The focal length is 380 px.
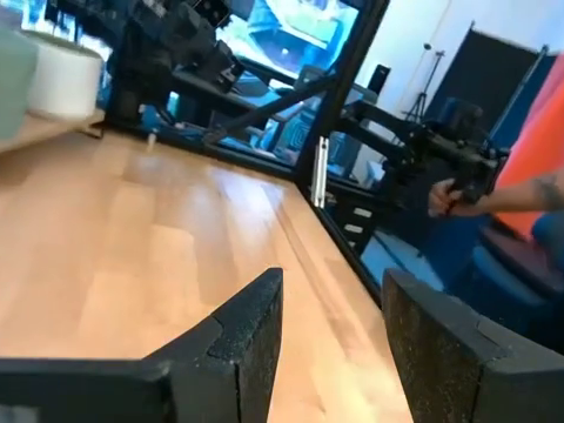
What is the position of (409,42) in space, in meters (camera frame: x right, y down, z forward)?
(1.033, -1.366, 3.042)

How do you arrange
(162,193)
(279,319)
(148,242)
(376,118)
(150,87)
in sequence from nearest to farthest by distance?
(279,319) → (148,242) → (162,193) → (150,87) → (376,118)

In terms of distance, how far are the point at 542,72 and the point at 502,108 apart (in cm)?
31.9

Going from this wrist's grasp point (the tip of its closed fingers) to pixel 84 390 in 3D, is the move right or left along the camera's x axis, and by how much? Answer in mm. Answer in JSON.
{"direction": "left", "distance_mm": 33}

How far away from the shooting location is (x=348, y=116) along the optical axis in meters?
1.005

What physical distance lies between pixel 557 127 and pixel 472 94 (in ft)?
2.787

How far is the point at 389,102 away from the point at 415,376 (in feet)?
11.219

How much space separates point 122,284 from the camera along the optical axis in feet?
1.139

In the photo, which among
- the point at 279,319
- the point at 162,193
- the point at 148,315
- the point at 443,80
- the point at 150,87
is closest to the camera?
the point at 279,319

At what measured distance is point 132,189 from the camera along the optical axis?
512 millimetres

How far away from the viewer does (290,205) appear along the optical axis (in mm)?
702

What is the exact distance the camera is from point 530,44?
2693 mm

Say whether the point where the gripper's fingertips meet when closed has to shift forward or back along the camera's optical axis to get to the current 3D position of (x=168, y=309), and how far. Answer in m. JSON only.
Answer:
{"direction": "forward", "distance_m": 0.234}

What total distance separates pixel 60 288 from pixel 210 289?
134mm

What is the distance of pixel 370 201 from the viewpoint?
2.927 feet

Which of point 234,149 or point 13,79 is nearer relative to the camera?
point 13,79

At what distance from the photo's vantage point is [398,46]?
3051 millimetres

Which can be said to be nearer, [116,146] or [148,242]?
[148,242]

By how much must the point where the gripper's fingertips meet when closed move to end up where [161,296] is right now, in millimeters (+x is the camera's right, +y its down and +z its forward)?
(-126, 59, 246)

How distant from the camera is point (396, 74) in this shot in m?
3.143

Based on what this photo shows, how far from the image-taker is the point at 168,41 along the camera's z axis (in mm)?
510

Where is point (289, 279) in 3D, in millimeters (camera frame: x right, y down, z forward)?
(10, 84, 472)

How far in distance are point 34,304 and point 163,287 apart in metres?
0.106

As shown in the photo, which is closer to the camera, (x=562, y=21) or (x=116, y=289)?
(x=116, y=289)

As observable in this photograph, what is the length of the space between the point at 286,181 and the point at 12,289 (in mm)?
575

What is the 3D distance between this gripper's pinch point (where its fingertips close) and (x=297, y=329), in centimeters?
29.9

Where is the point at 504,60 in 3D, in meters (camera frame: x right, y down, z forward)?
(1.610, -1.092, 2.680)
